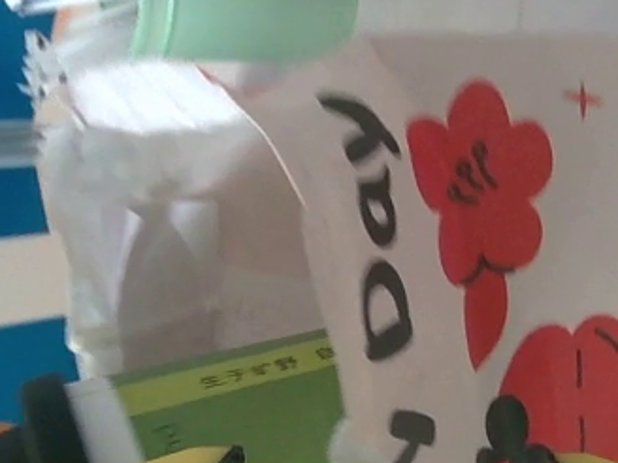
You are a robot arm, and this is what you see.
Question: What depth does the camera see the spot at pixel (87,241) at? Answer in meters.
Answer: 0.215 meters.

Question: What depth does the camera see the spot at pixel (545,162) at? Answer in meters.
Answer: 0.149 meters.

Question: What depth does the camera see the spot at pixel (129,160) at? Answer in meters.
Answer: 0.211 meters.

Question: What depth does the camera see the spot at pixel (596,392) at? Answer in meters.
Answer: 0.162 meters.

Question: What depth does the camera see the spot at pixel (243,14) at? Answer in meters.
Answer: 0.498 meters.

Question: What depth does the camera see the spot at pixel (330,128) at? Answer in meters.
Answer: 0.111 meters.

